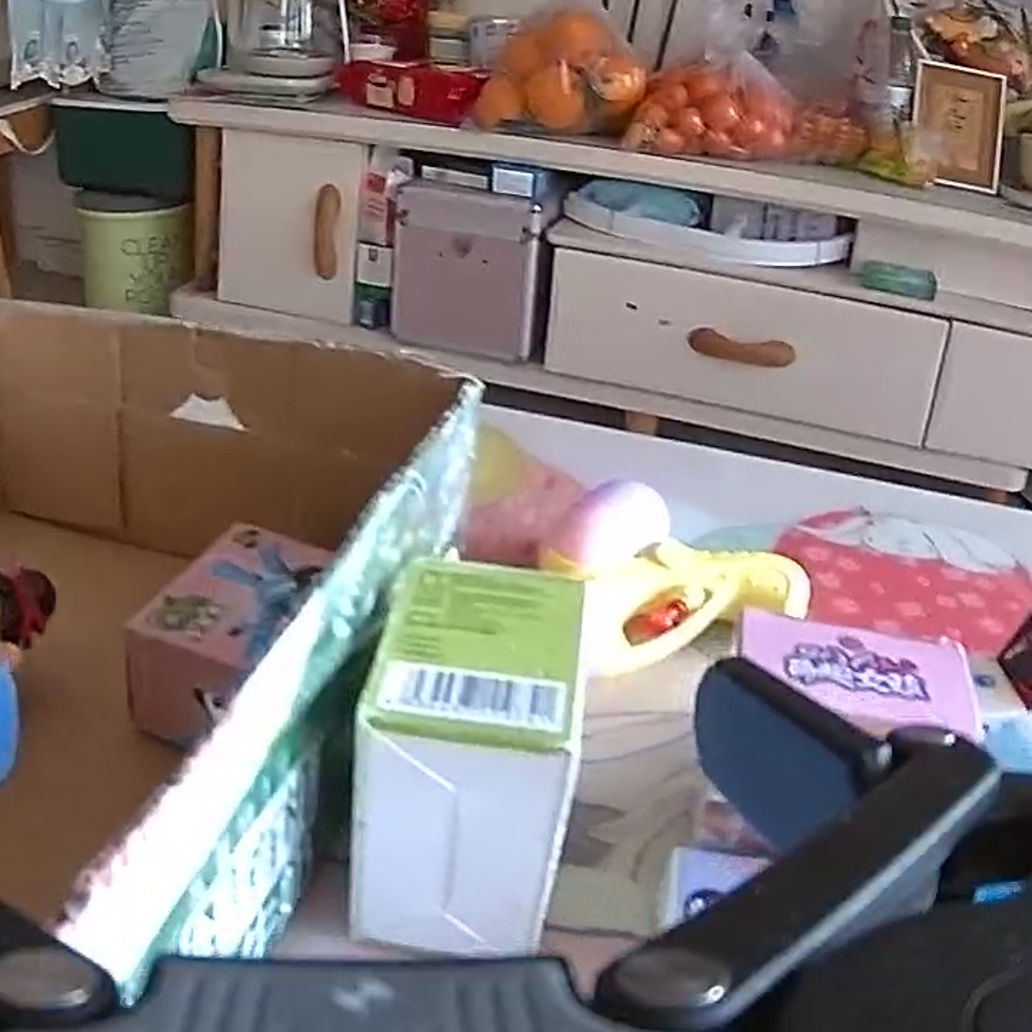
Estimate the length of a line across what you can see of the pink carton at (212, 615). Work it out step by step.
Physical span ≈ 7.7 cm
Endpoints: (133, 722), (275, 531)
Span in pixels = √((275 - 133)² + (722 - 531)²) = 238 px
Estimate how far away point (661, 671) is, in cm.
35.5
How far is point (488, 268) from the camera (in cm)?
138.5
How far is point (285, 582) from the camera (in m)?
0.331
